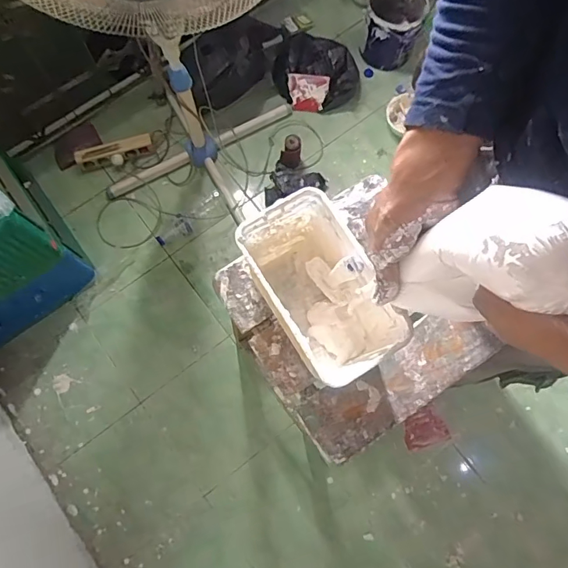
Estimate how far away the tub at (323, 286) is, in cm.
53.6
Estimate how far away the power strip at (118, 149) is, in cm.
137.5
